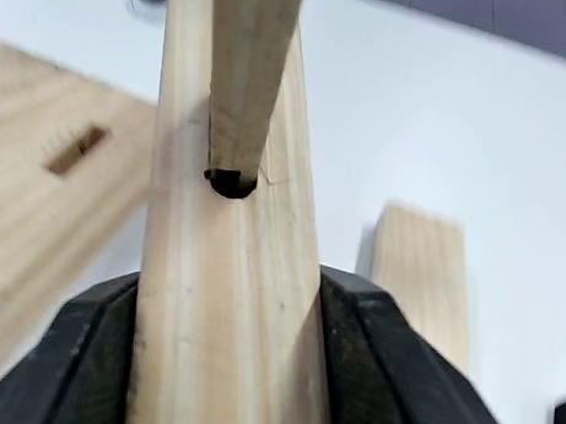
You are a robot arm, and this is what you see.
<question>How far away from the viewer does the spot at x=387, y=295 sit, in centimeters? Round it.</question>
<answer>7 cm.</answer>
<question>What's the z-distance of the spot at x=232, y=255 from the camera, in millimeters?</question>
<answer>It's 84 mm away.</answer>
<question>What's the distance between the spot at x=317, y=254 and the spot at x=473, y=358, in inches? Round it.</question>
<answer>~5 in</answer>
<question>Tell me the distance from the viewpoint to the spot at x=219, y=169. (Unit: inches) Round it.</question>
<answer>About 3 in.</answer>
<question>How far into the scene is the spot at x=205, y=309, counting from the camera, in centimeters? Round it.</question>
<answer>I'd say 8 cm.</answer>
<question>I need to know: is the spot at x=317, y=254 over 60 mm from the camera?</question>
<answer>Yes.</answer>
